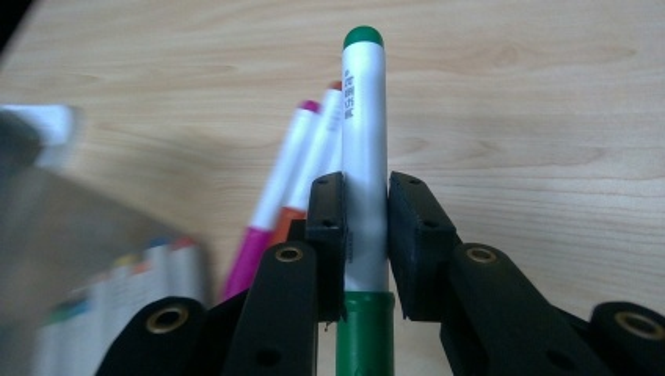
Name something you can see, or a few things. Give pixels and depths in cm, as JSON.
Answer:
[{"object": "green-capped white marker", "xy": [364, 118], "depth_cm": 10.4}, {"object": "pink marker", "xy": [283, 171], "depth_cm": 20.8}]

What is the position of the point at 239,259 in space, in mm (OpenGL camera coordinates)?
(-53, -41, -196)

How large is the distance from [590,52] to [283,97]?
0.19 metres

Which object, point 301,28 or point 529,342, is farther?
point 301,28

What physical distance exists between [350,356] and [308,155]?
137mm

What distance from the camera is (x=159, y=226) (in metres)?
0.24

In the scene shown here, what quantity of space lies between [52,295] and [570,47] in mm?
360

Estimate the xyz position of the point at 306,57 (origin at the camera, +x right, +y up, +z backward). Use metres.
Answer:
(-0.019, 0.098, -0.255)

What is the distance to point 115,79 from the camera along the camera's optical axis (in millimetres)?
341

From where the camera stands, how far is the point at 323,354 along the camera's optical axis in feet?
0.58

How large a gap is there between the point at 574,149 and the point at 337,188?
139 mm

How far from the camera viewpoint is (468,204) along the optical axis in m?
0.18

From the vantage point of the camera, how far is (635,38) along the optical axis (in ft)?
0.57

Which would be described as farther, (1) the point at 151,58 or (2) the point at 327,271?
(1) the point at 151,58

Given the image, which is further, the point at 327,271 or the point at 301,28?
the point at 301,28

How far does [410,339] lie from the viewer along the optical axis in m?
0.16

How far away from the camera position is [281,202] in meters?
0.20

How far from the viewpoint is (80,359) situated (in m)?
0.21
